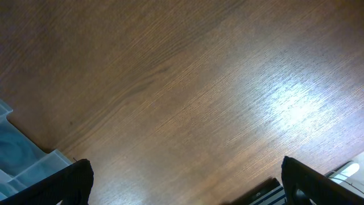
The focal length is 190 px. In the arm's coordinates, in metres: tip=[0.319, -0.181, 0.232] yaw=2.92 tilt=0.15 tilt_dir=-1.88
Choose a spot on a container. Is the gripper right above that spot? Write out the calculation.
Container: pixel (23, 162)
Where the gripper would land: (179, 83)
Offset right in the picture ~ -0.293 m
Offset up in the picture ~ -0.144 m
Picture right, in the arm's axes = (cos(yaw), sin(yaw)) = (cos(2.92), sin(2.92)) = (-0.976, 0.220)
Picture up, in the arm's axes = (-sin(yaw), cos(yaw)) = (-0.220, -0.976)
Move = offset right * picture right + offset up * picture up = -0.293 * (-0.976, 0.220) + (-0.144) * (-0.220, -0.976) = (0.318, 0.076) m
Goal = tip + move = (0.319, -0.181) + (0.318, 0.076) = (0.637, -0.105) m
Distance to move = sqrt(0.318**2 + 0.076**2) = 0.327 m
Lined up (within 0.02 m)? 0.327 >= 0.02, so no
